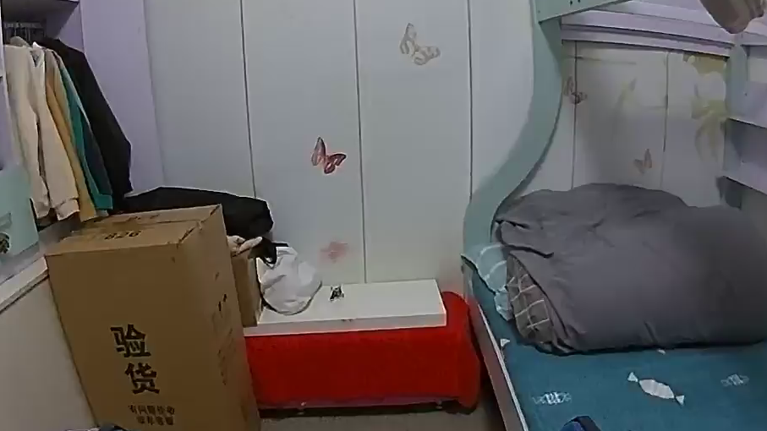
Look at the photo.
Query: Compared with panning right, does panning the camera left carry more or less chance of the cardboard box at (x=243, y=265) blocking the middle of the view?
Options: more | less
Result: more
Query: If you swept your gaze across the photo from one side edge to the other, which edge, left or right, should you start from to reach the cardboard box at (x=243, y=265) as late as possible?
Options: left | right
Result: right
